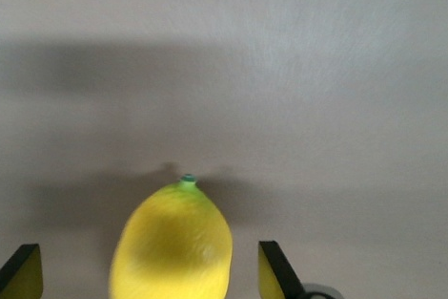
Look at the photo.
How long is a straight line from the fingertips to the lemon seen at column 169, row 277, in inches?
0.6 in.
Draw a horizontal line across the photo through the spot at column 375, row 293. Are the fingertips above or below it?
Above.
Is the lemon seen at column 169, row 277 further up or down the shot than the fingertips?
Down.
